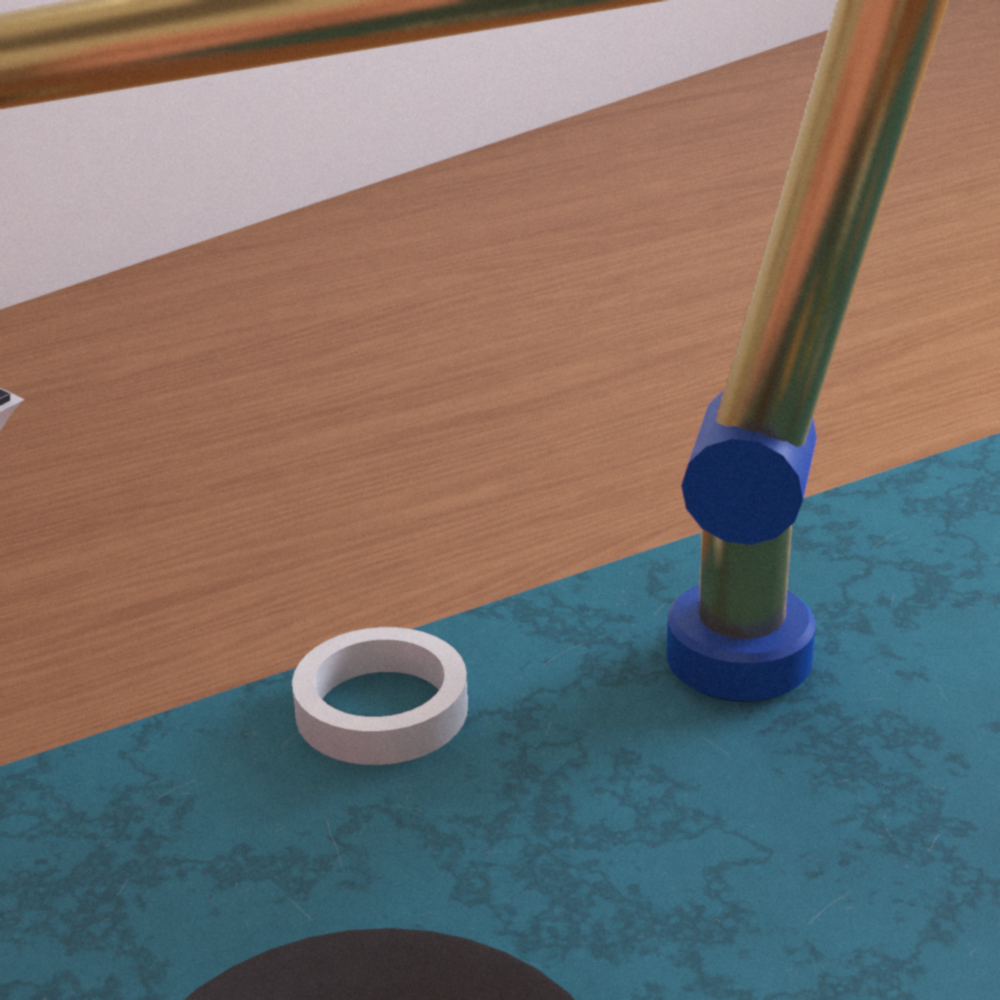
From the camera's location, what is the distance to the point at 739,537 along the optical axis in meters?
0.968

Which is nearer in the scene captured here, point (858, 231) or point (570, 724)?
point (858, 231)

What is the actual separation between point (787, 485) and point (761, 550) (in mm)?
55

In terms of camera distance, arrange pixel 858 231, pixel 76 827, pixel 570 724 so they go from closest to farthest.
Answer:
pixel 858 231 → pixel 76 827 → pixel 570 724

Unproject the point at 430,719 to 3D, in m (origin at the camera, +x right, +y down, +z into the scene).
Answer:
(-0.039, 0.123, 0.974)

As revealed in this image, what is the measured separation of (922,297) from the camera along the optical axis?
9.802 feet

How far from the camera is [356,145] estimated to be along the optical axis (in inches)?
136.45

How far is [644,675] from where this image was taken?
104.4cm

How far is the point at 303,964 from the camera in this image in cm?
82.2

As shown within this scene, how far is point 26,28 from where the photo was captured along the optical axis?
3.098 feet

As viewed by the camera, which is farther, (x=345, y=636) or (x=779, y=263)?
(x=345, y=636)

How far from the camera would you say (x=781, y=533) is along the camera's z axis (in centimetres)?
96.0

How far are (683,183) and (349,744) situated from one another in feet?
8.775

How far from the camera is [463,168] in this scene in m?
3.597

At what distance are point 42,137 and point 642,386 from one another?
1.127 meters

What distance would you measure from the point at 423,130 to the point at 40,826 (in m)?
2.803

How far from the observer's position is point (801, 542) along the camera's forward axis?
1.170 metres

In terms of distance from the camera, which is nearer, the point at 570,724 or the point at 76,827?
the point at 76,827

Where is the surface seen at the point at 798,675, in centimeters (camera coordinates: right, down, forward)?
(17.6, 10.3, 102.1)

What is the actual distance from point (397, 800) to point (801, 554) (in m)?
0.354

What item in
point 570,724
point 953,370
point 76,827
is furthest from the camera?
point 953,370

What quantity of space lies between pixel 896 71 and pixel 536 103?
3025mm

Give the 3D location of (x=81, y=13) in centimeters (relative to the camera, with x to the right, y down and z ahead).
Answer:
(-22.5, -26.2, 93.4)
